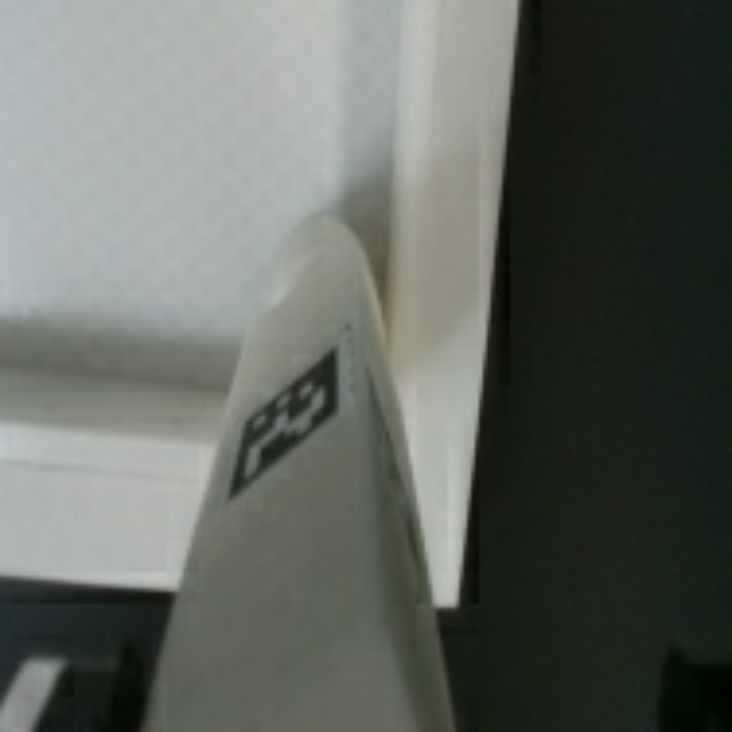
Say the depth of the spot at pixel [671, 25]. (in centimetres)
19.4 cm or so.

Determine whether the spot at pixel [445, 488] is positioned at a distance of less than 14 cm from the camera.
no

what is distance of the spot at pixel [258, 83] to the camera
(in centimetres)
It's 18.5 cm away.

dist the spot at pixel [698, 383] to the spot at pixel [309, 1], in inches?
I'd say 6.0 in.

